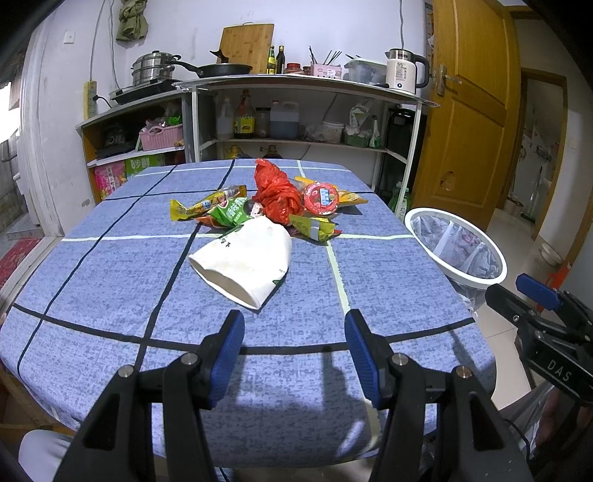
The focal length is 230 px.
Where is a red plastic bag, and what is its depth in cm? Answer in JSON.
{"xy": [278, 198], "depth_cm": 27.0}
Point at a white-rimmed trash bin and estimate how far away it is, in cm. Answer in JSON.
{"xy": [462, 250], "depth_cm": 42.9}
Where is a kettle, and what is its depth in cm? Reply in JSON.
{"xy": [402, 72], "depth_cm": 66.1}
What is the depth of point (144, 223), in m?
0.289
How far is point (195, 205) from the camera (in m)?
0.292
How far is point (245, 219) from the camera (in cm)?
27.6
